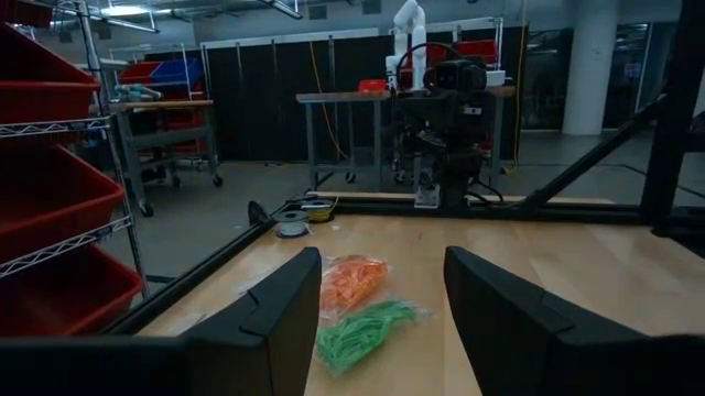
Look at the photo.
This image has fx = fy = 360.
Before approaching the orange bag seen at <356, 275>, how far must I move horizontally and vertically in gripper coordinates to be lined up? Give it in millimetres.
left: 10 millimetres, down: 196 millimetres
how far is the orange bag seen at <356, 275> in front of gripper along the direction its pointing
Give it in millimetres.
about 310 millimetres
